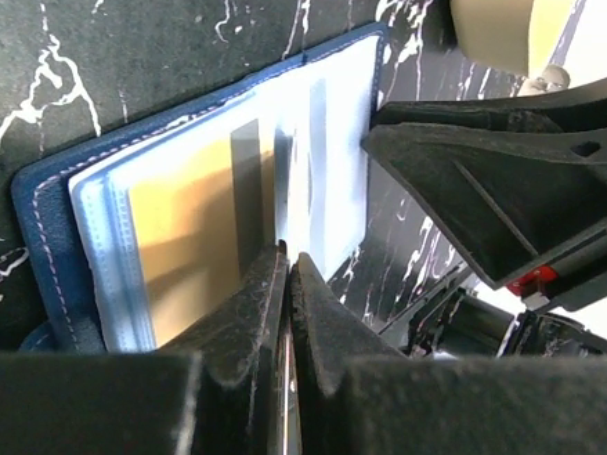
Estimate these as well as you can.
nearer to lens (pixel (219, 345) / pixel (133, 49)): pixel (219, 345)
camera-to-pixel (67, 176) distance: 0.112 metres
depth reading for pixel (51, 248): 0.116 metres
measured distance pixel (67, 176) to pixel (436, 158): 0.141 metres
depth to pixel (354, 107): 0.210 metres
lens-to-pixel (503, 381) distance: 0.034 metres
